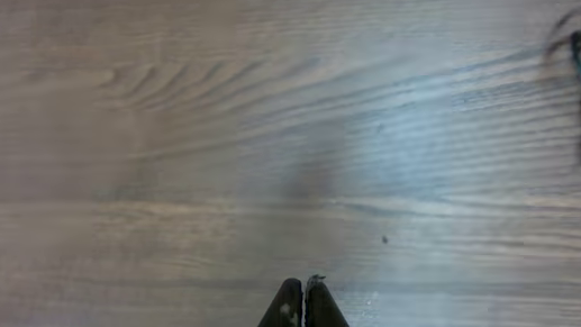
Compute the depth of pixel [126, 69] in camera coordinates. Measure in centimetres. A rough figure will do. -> 34 centimeters
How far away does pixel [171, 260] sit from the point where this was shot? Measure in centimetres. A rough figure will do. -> 34 centimeters
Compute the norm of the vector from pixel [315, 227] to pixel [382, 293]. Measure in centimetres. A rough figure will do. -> 8 centimeters
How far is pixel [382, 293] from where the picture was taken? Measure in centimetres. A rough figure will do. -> 31 centimeters
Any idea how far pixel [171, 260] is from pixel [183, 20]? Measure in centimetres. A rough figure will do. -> 22 centimeters
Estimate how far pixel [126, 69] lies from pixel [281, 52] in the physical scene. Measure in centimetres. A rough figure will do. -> 14 centimeters
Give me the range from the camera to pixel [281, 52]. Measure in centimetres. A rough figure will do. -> 32 centimeters
